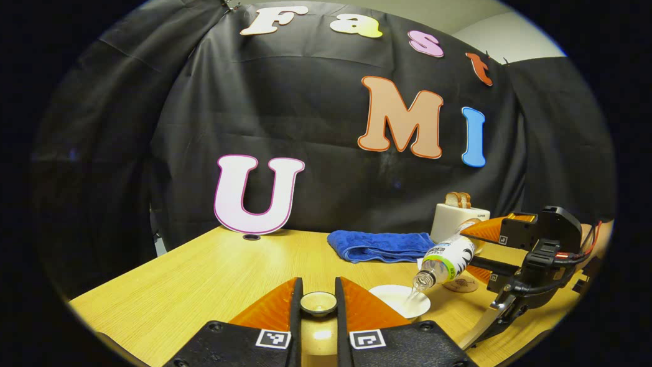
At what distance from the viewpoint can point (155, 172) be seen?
1.655 ft

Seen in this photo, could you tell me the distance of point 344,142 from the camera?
2.110 feet

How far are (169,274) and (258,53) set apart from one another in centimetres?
82.6

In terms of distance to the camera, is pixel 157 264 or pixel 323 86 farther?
pixel 323 86

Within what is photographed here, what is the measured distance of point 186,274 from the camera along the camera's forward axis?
0.829 ft

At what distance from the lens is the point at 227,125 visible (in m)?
0.604

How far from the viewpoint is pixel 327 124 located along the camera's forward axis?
24.97 inches

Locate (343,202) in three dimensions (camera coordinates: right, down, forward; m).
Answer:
(0.060, 0.072, 0.669)

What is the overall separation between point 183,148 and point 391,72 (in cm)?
81.1

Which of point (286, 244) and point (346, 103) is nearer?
point (286, 244)

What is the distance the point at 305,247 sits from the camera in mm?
514

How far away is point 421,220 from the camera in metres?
0.693

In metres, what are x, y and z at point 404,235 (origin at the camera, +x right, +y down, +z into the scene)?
(0.257, 0.190, 0.597)

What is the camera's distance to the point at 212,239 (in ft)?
1.525

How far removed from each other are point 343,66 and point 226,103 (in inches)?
17.45

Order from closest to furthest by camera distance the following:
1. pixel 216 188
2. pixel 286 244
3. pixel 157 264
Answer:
1. pixel 157 264
2. pixel 286 244
3. pixel 216 188

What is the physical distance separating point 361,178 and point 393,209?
17.9cm

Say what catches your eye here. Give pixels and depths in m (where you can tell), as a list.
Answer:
- table (203, 287): 0.227 m
- teacup lid (318, 302)
- water bottle (444, 261)
